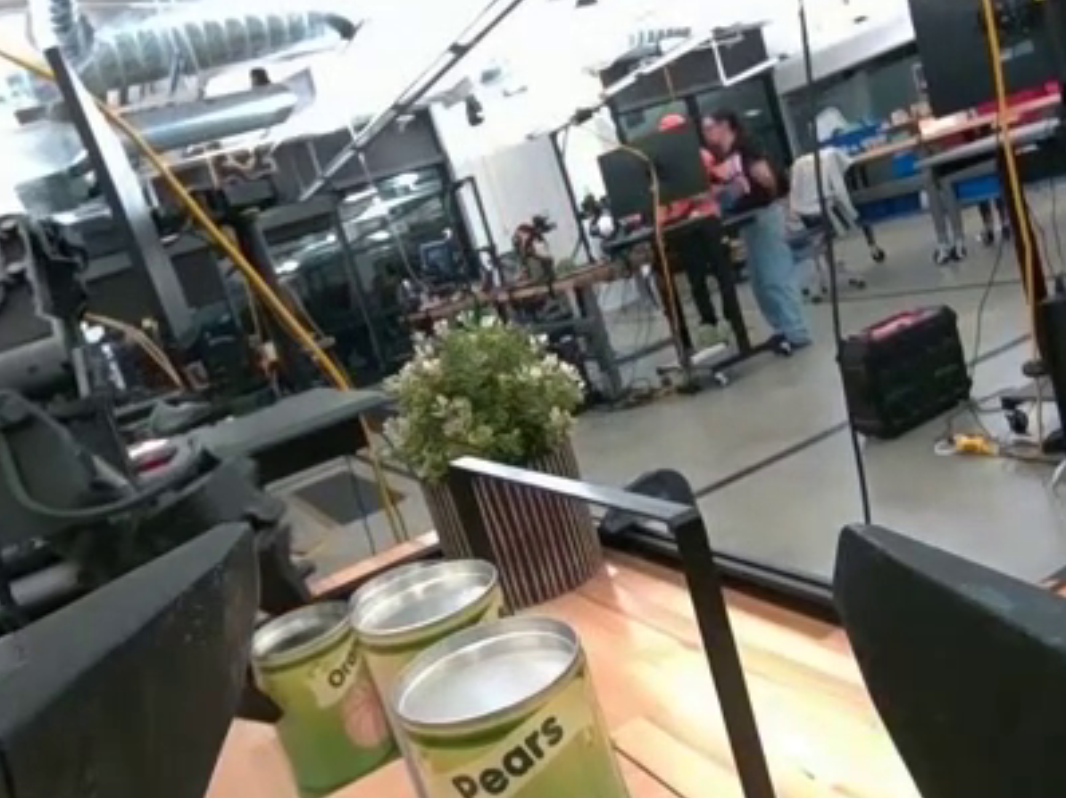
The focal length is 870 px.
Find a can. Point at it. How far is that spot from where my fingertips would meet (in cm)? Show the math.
Where the fingertips would meet: at (560, 555), depth ≈ 10.9 cm
Can: at (499, 721), depth ≈ 26.5 cm
Forward = object depth − fingertip depth = 26.5 − 10.9 = 15.6 cm
Right of the fingertips ≈ -0.3 cm
Down from the fingertips ≈ 7.8 cm
Straight-line distance = √(forward² + right² + down²) = √(15.6² + (-0.3)² + 7.8²) = 17.4 cm
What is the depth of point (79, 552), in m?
0.468
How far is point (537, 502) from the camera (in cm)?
70.0
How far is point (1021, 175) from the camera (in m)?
2.620
